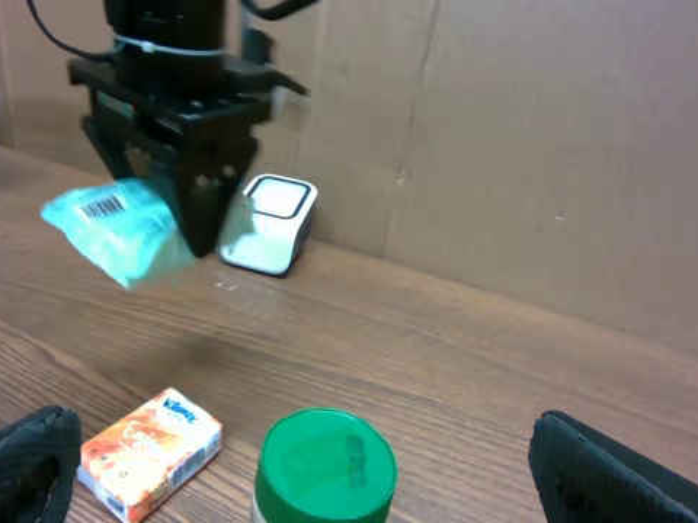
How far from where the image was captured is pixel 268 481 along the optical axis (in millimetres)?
204

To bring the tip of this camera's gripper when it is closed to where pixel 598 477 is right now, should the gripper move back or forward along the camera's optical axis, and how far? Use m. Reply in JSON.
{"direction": "back", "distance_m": 0.017}

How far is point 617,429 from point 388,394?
194 millimetres

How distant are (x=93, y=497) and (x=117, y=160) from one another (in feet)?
0.648

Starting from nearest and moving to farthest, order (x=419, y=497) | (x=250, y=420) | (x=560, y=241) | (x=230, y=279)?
(x=419, y=497)
(x=250, y=420)
(x=230, y=279)
(x=560, y=241)

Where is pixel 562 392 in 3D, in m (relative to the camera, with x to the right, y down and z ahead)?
(0.193, 0.120, 0.448)

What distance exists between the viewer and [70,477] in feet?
0.292

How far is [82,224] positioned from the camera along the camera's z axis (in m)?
0.218

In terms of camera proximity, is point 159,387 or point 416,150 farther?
point 416,150

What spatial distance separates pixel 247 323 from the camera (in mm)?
458

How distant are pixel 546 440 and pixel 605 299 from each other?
0.555 m

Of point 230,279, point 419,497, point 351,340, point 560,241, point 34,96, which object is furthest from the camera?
point 34,96

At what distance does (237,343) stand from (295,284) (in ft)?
0.456

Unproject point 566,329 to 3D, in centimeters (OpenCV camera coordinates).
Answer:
(24.8, 7.8, 56.5)

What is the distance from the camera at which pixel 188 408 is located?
0.306m

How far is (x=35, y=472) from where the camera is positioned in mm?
77

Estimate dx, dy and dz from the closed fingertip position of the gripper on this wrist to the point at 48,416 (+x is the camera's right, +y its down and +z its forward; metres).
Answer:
(-0.047, -0.006, -0.013)

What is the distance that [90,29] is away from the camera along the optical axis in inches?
28.42

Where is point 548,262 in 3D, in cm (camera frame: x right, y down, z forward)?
(23.8, 0.1, 58.9)

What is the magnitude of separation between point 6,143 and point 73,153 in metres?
0.185

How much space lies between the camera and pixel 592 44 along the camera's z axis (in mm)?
503

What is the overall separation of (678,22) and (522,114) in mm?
152

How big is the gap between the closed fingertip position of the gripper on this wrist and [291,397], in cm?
29.2

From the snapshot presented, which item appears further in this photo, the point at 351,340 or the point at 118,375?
the point at 351,340

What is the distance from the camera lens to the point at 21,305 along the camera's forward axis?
1.356ft

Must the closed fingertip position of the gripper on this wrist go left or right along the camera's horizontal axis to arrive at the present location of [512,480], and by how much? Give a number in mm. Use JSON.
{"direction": "right", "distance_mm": 123}

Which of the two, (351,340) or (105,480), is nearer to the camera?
(105,480)
